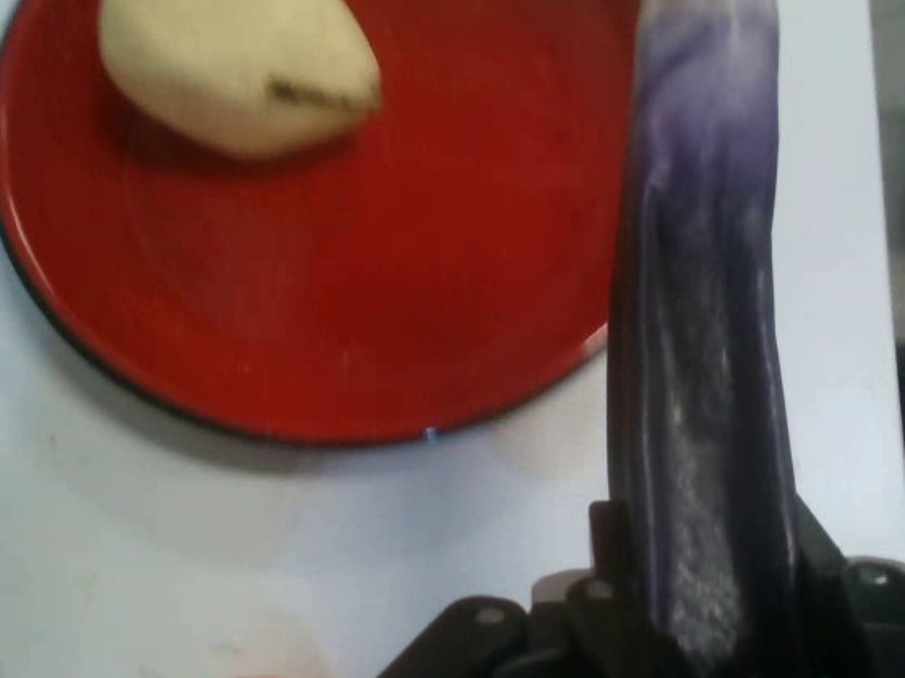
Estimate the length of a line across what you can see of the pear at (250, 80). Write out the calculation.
True size ≈ 8.8 cm
Edges: (111, 80), (380, 80)
Apparent size = 380 - 111 = 269 px
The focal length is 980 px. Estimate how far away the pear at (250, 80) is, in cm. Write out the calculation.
Distance from the camera = focal length × true size / apparent size = 980 × 8.8 / 269 = 32.1 cm
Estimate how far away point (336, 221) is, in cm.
36.7
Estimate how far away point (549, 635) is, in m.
0.14
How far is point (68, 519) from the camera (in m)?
0.34
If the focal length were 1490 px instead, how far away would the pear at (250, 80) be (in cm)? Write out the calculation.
Distance from the camera = focal length × true size / apparent size = 1490 × 8.8 / 269 = 48.7 cm
